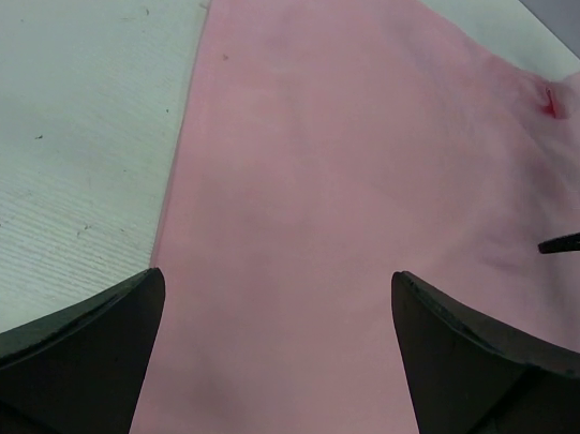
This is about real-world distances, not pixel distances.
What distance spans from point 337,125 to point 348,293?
12.9cm

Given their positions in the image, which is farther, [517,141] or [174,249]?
[517,141]

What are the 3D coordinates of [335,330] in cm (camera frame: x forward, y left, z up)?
(29.2, -3.1, -7.9)

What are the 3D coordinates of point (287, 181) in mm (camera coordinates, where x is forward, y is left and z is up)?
(301, 1, 25)

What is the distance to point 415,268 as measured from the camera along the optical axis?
338 millimetres

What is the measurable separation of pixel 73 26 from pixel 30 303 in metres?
0.17

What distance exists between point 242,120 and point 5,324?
185 mm

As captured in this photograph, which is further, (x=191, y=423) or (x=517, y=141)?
(x=517, y=141)

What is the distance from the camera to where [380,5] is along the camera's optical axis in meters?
0.38

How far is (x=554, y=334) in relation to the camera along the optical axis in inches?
15.85

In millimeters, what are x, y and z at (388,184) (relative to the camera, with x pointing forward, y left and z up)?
(343, -80, 26)

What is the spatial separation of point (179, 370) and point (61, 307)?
7.3 cm

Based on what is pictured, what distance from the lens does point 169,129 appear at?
270 millimetres

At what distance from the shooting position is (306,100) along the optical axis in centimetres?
32.3

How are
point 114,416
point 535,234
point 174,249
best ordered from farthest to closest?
point 535,234 → point 174,249 → point 114,416

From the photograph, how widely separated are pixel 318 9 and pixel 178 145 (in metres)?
0.18

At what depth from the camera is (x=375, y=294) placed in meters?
0.32

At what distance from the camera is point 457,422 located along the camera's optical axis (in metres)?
0.09

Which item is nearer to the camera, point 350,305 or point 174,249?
point 174,249

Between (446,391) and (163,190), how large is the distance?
0.21 meters

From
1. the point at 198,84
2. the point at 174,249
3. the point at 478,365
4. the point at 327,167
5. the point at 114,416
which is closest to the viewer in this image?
the point at 478,365

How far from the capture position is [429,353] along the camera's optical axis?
0.11 meters

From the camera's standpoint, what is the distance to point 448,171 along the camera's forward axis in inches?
14.94
